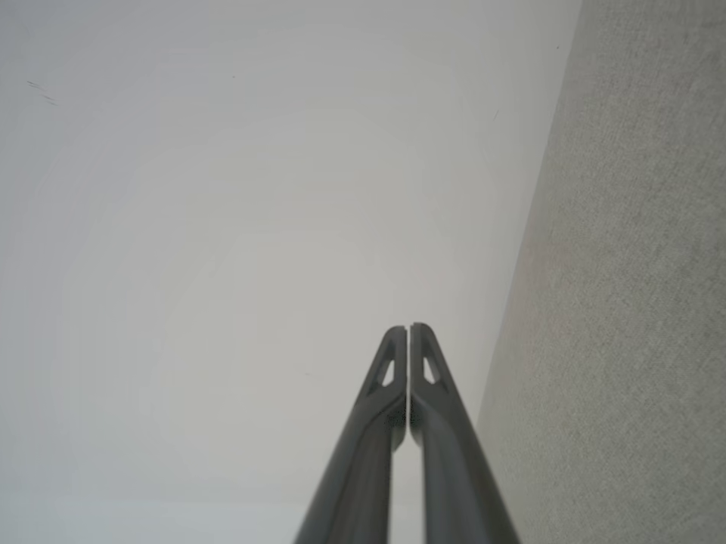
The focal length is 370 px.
point column 631, row 169 depth	0.20 m
point column 631, row 169 to point column 630, row 357 dist	0.11 m
farther of point column 630, row 357 and point column 575, row 511	point column 575, row 511
sensor-to-point column 589, row 264 distance	0.24 m
estimated depth of point column 686, row 282	0.15 m
point column 662, row 369 camera distance	0.16 m
sensor-to-point column 586, row 514 distance	0.22 m
